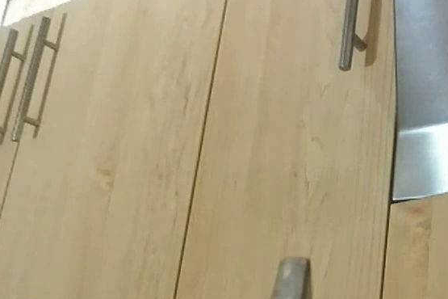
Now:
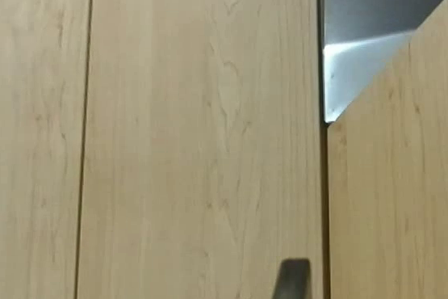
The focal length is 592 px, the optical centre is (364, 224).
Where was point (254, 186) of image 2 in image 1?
[325, 252]
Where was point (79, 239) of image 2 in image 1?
[177, 285]
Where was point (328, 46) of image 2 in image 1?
[400, 129]
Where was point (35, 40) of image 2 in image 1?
[166, 109]
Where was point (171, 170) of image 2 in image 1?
[257, 230]
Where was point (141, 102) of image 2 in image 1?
[241, 168]
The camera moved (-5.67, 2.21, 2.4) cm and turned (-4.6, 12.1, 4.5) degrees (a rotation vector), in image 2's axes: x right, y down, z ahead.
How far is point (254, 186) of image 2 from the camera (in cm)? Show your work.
Same point in image 1: (325, 252)
Lens distortion: small
Without the rotation = (325, 252) rotated by (4.6, -12.1, -4.5) degrees = (196, 213)
Parallax in x = 196 − 254 = -58 px
Pixels from centre = 196 − 364 = -168 px
Depth = (focal length × move right − pixels from centre × move ahead) / parallax = (592 × (-5.67) − (-168) × 2.4) / (-58) = (-3356.64 − (-403.2)) / (-58) = -2953.44 / (-58) = 50.9 cm
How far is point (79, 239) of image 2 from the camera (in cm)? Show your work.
Same point in image 1: (177, 285)
Lens distortion: small
Without the rotation = (177, 285) rotated by (4.6, -12.1, -4.5) degrees = (33, 262)
Parallax in x = 33 − 79 = -46 px
Pixels from centre = 33 − 364 = -331 px
Depth = (focal length × move right − pixels from centre × move ahead) / parallax = (592 × (-5.67) − (-331) × 2.4) / (-46) = (-3356.64 − (-794.4)) / (-46) = -2562.24 / (-46) = 55.7 cm
